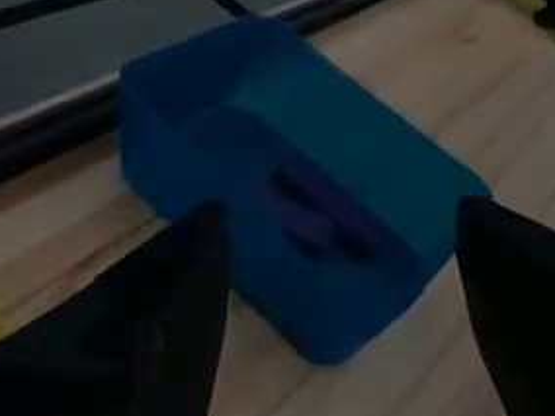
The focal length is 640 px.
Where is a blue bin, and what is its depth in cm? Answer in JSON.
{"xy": [256, 131], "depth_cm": 41.7}
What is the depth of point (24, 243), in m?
0.316
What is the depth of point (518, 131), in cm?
51.5
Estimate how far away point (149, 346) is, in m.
0.063
